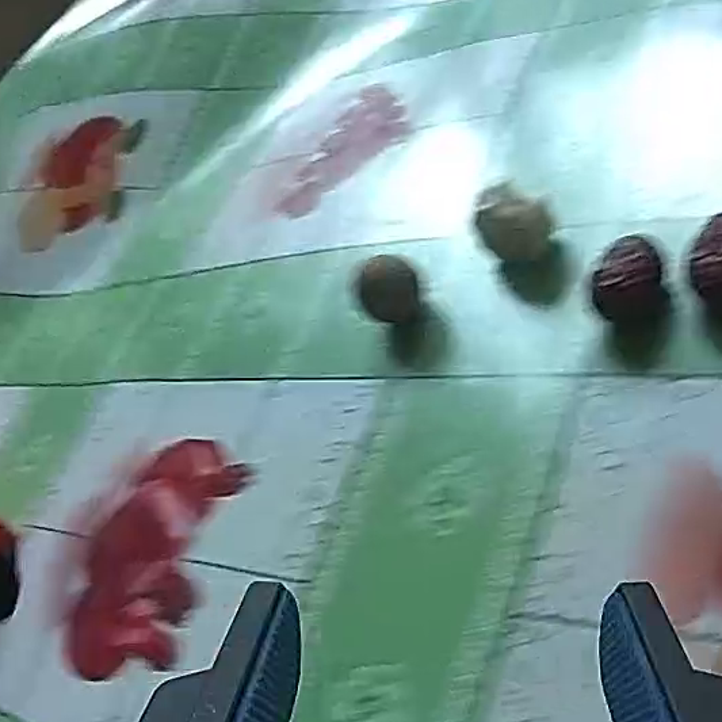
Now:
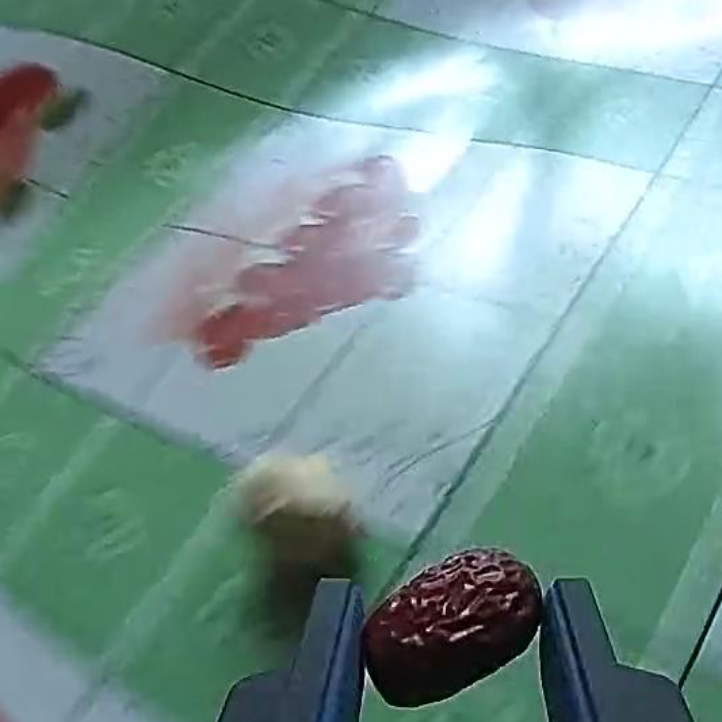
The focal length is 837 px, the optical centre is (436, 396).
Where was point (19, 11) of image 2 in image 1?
[70, 89]
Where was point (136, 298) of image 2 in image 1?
[233, 211]
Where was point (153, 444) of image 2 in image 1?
[275, 265]
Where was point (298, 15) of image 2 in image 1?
[282, 27]
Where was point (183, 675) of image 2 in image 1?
[332, 351]
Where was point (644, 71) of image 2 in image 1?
out of view
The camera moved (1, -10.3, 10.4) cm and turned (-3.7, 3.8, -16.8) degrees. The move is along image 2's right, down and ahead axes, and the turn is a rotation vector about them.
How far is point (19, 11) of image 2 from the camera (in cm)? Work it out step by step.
Same point in image 1: (70, 89)
Lens distortion: too large to triangulate
Depth by eye ≈ 34.6 cm
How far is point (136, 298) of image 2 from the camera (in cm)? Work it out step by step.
Same point in image 1: (233, 211)
Lens distortion: too large to triangulate
Depth by eye ≈ 25.0 cm
